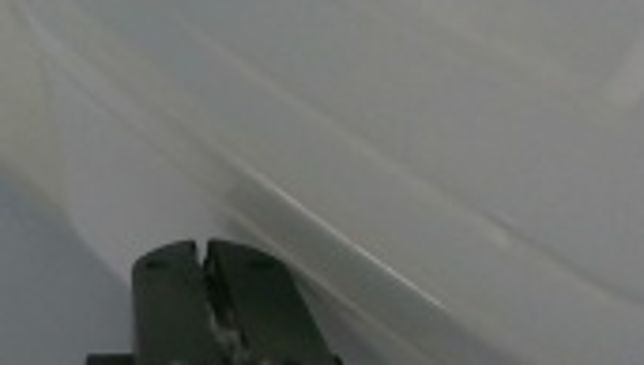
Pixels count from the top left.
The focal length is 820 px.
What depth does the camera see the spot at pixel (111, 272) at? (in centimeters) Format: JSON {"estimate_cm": 17.1}
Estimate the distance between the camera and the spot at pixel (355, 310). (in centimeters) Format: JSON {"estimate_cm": 10.1}
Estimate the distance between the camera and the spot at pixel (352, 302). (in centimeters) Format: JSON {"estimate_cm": 10.1}
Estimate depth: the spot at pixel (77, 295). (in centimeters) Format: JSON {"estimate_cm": 16.7}
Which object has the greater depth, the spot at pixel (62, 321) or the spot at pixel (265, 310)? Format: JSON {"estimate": "spot at pixel (62, 321)"}
